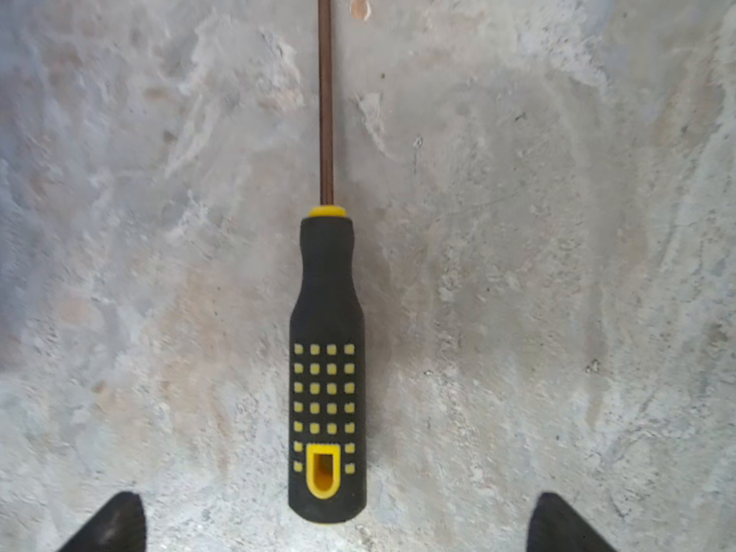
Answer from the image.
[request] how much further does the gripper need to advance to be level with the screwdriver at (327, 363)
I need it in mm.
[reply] 55
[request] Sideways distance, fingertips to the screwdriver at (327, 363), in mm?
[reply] left 4
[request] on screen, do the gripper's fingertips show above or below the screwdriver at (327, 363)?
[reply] below
